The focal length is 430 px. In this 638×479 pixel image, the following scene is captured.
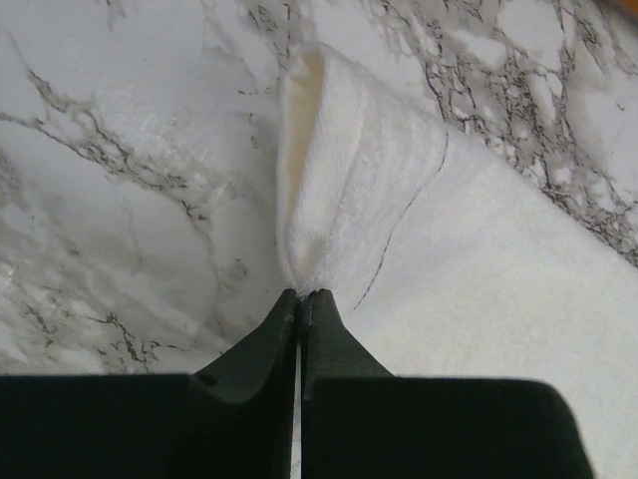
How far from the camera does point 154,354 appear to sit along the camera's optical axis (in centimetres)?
21.9

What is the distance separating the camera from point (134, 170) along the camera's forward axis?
21.1cm

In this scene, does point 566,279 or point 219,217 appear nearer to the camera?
point 219,217

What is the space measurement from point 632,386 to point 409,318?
21.0 cm

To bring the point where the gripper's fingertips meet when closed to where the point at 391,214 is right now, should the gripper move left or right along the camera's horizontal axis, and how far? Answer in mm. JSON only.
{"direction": "right", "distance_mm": 42}

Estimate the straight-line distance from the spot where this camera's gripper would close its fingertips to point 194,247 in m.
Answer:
0.095

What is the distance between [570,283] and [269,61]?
24.5 centimetres

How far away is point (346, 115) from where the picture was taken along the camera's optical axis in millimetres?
187

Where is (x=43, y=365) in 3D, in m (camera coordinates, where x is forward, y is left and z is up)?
(0.204, 0.131, -0.060)

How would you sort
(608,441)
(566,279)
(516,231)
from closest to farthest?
1. (516,231)
2. (566,279)
3. (608,441)

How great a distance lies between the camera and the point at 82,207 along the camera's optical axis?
205 millimetres

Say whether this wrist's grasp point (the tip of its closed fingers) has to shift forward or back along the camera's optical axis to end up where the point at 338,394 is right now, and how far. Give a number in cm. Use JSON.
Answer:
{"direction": "back", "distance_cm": 11.6}

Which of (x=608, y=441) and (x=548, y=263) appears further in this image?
(x=608, y=441)

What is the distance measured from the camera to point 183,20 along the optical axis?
0.214 meters

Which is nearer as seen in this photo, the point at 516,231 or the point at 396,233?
the point at 396,233

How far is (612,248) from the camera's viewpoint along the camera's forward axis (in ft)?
1.019

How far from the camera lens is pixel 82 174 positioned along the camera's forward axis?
20.5cm

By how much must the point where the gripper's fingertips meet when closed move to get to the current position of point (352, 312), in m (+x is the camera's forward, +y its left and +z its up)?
(0.091, -0.023, -0.020)

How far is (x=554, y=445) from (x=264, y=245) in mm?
209

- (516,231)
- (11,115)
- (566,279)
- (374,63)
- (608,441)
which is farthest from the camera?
(608,441)

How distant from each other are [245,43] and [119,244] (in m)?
0.120

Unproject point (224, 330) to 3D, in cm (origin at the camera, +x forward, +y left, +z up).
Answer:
(23.0, 5.0, -4.8)

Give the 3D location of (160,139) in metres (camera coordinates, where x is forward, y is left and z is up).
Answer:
(0.214, 0.078, 0.049)

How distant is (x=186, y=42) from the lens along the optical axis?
8.48 inches

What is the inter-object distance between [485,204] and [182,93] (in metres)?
0.180

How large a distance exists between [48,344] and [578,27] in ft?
1.221

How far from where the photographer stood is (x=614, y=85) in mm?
304
